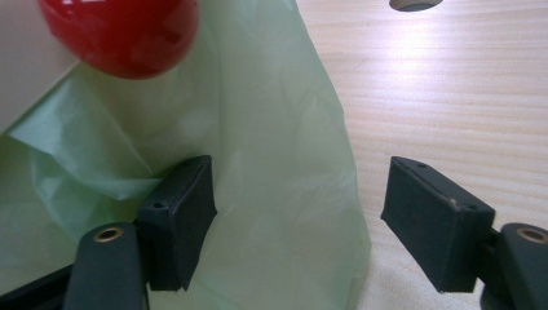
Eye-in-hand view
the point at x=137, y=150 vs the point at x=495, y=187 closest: point at x=137, y=150
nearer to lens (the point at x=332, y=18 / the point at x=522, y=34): point at x=522, y=34
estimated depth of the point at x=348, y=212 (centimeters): 15.4
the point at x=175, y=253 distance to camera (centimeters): 6.2
